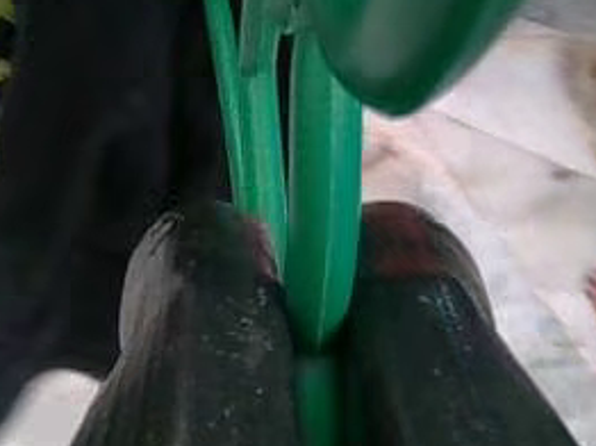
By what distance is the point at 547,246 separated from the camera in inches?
45.42

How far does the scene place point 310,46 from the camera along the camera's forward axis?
0.230ft

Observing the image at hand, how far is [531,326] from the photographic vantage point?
1.087 metres

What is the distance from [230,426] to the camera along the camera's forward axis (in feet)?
0.199

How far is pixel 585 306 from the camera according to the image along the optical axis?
3.678 ft

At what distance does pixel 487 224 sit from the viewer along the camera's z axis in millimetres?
1152
